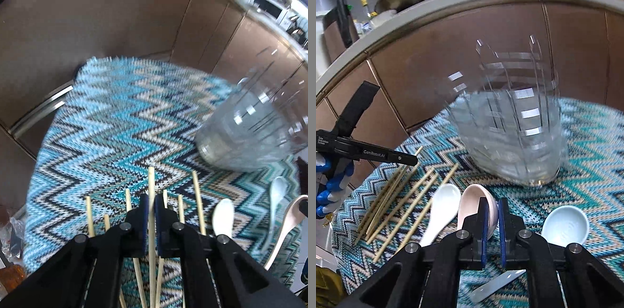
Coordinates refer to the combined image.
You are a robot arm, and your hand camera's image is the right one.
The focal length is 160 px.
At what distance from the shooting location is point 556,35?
37.7 centimetres

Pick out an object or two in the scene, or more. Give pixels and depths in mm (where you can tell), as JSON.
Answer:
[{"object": "clear plastic holder", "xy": [510, 128]}, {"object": "chopsticks", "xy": [400, 204], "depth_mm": 259}, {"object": "white spoon", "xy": [444, 207], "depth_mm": 217}, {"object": "pale blue spoon", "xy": [565, 225], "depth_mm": 139}, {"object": "pink ceramic spoon", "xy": [472, 200], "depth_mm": 142}]

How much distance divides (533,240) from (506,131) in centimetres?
11.2

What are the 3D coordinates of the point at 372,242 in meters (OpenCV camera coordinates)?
(-0.180, 0.150, 0.220)

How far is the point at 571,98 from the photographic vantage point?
0.540m

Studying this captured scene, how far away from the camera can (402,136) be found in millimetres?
594

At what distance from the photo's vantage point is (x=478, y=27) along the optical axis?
1.223 feet

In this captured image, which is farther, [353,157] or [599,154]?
[599,154]

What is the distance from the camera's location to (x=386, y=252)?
19.9cm

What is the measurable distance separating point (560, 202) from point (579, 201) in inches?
1.02

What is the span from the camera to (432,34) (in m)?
0.374

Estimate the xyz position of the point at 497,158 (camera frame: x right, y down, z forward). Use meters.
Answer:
(0.033, 0.006, 0.196)

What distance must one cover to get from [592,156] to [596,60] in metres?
0.535

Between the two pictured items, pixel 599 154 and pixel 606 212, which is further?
pixel 599 154

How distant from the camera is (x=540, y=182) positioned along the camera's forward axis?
0.188 metres

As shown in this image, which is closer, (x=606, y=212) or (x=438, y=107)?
(x=606, y=212)

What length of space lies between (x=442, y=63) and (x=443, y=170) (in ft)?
1.131

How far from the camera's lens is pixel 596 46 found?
377 mm
